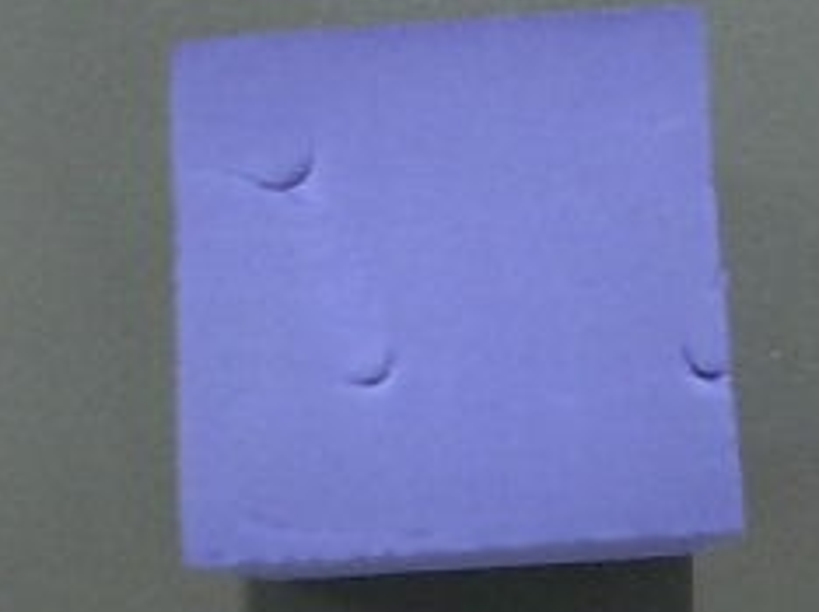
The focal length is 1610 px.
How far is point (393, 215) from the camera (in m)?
0.18
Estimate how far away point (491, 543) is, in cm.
17.3
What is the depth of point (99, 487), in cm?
23.7
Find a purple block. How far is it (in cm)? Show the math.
Position in the image: (449, 285)
Edge pixels: (432, 24), (464, 566)
Size in pixels = sqrt((464 - 432)^2 + (566 - 24)^2) = 543 px
Real size ≈ 6.1 cm
Distance from the camera = focal length * real size / size in pixels = 1610 * 6.1 / 543 = 18.1 cm
